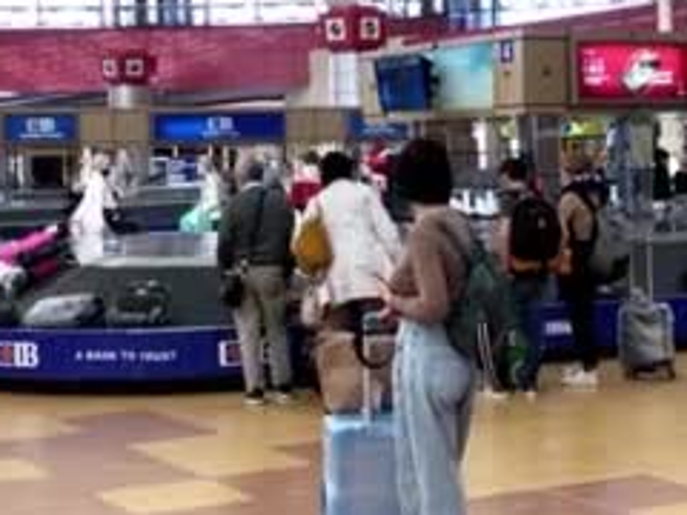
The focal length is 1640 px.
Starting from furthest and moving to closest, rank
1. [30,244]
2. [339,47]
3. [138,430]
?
[339,47] → [30,244] → [138,430]

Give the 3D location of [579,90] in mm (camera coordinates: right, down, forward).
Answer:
(1979, -1403, 13644)

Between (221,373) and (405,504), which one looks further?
(221,373)

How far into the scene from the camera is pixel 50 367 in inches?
472

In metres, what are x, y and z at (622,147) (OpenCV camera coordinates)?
(2.49, -0.98, 14.55)

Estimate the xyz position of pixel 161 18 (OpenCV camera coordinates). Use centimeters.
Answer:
(-523, -688, 4705)

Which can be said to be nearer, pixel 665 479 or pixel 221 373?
pixel 665 479

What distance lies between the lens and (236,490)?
8.14 meters

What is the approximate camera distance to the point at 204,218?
63.7ft

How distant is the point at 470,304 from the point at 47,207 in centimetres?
2347

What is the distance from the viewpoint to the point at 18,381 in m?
12.2

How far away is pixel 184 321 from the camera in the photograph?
12195mm

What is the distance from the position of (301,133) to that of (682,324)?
18713 millimetres

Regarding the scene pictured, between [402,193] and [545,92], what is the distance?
7805mm

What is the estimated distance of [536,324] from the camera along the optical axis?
1133cm

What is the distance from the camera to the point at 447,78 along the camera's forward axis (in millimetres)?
14332

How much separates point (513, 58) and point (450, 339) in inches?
318

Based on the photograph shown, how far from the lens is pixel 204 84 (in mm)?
46032

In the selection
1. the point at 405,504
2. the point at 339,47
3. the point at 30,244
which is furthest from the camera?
the point at 339,47

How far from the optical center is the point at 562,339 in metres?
13.1

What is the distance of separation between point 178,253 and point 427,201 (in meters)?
7.65

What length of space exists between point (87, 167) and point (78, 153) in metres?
3.10

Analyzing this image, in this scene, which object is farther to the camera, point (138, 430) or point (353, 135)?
point (353, 135)
